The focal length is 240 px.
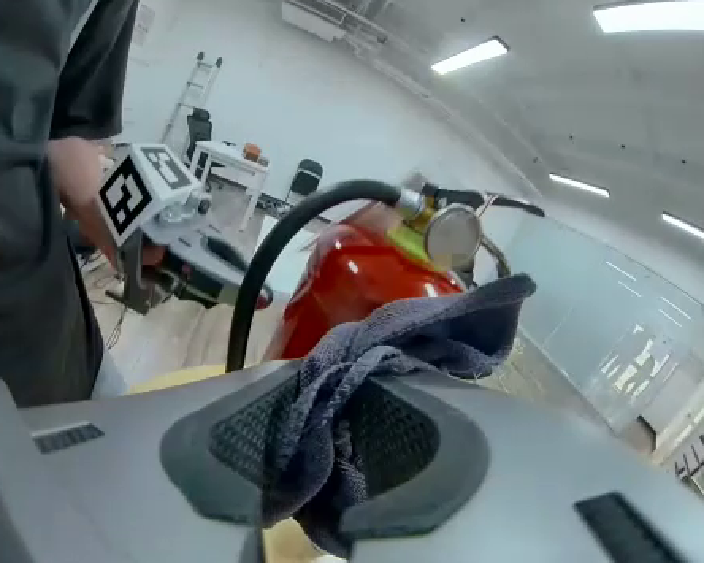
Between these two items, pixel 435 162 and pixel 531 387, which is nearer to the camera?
pixel 531 387

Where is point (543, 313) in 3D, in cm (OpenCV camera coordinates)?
(393.8, 77.0, 436.8)

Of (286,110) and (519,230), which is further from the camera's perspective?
(519,230)

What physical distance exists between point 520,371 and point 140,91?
752.0cm

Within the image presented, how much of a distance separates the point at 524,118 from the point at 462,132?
51.26 inches

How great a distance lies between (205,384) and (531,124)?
5.886m

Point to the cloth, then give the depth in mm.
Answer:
[321,414], 97 mm

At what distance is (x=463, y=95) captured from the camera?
129.73 inches

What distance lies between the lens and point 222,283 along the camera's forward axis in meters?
0.202

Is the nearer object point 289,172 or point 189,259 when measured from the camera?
point 189,259

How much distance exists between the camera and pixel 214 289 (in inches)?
8.03

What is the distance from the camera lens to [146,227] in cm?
16.0

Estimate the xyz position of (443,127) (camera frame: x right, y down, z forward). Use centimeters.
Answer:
(182.3, -287.7, 389.7)

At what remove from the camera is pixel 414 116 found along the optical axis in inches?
146.02

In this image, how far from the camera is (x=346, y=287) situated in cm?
13.7

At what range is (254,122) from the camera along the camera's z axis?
3286mm

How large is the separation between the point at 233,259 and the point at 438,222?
218 millimetres

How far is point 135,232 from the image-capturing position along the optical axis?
0.156m
